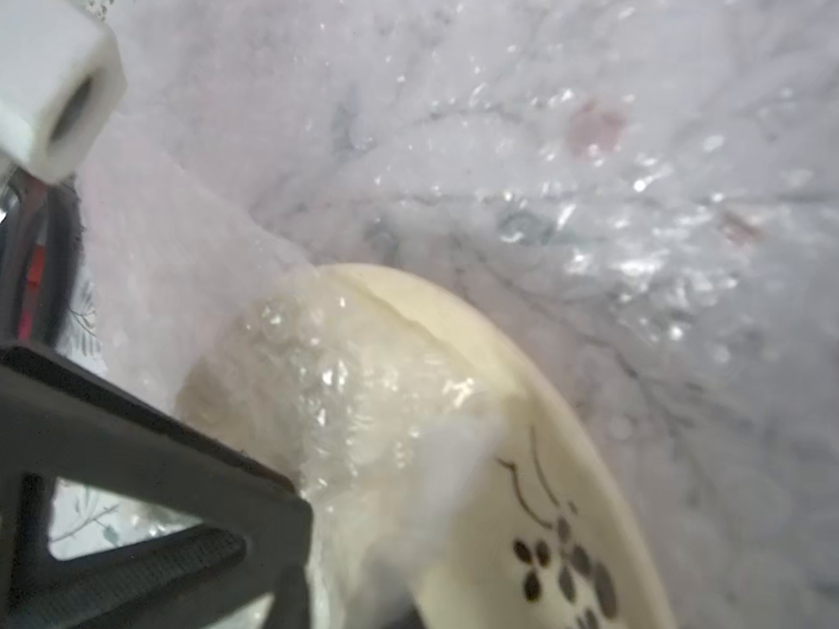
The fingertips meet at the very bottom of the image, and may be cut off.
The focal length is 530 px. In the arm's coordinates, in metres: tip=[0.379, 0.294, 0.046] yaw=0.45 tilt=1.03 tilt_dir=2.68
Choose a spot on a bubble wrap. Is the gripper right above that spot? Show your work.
Bubble wrap: at (692, 93)
Where the gripper would land: (430, 580)
Gap right in the picture ≈ 0.060 m
Gap up in the picture ≈ 0.082 m
Picture right, in the arm's axes = (cos(yaw), sin(yaw)) = (cos(0.45), sin(0.45)) = (0.900, 0.435)
Picture up, in the arm's axes = (-sin(yaw), cos(yaw)) = (-0.435, 0.900)
Move = gap right * picture right + gap up * picture up = 0.060 * (0.900, 0.435) + 0.082 * (-0.435, 0.900) = (0.018, 0.100) m
Goal = tip + move = (0.379, 0.294) + (0.018, 0.100) = (0.397, 0.394) m
Distance to move = sqrt(0.018^2 + 0.100^2) = 0.102 m
Lined up (within 0.02 m)? 0.102 >= 0.02, so no
